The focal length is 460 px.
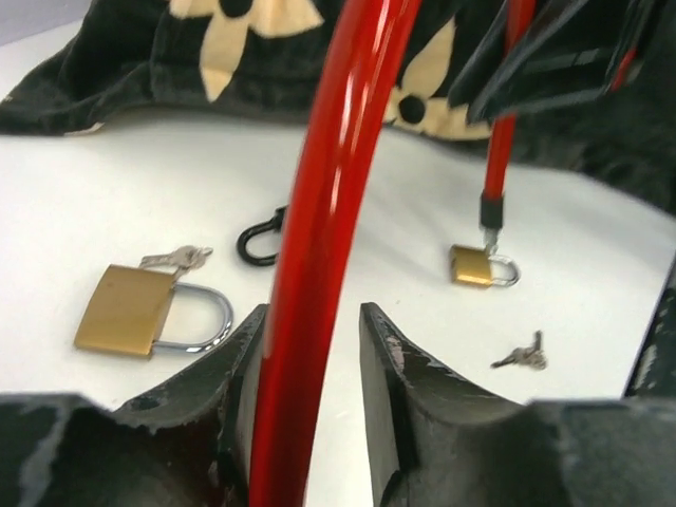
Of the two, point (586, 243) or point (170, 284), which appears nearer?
point (170, 284)

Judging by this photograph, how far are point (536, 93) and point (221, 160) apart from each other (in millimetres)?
288

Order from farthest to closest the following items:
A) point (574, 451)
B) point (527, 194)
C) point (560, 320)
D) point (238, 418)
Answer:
point (527, 194) > point (560, 320) > point (238, 418) > point (574, 451)

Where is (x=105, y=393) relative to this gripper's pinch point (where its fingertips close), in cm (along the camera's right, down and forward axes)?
(-14.5, 7.2, 14.0)

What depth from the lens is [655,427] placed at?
0.03 metres

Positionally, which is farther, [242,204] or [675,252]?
[675,252]

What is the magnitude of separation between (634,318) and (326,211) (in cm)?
40.7

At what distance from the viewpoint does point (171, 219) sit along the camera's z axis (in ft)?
1.26

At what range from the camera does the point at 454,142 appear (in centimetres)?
48.5

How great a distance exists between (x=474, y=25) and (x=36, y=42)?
19.22 inches

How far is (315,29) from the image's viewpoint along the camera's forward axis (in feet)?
1.33

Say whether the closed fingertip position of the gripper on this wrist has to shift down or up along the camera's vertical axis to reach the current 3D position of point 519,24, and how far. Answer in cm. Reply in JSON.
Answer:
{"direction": "up", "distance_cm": 13.8}

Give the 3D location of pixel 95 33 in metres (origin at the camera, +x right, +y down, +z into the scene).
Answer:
(-0.222, -0.202, 0.408)

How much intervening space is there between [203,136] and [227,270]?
168 millimetres

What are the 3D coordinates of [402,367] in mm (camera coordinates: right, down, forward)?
(13, 23, 93)

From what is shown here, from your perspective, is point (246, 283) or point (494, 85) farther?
point (246, 283)

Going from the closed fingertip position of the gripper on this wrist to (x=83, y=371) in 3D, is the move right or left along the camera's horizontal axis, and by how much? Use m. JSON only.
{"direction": "left", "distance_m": 0.163}

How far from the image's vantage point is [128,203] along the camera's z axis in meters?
0.39

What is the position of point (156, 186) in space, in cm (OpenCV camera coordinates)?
(-16.3, -6.0, 40.5)

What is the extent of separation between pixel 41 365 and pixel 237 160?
0.795 feet

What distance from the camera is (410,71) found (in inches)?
17.76

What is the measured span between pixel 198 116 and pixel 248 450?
440 millimetres

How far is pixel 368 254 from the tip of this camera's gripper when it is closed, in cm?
24.6

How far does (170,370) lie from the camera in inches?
12.02

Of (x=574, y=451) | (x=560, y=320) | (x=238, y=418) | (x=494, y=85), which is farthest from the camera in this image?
(x=560, y=320)

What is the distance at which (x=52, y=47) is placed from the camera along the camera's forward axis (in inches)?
20.31

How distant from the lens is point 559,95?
25.7cm
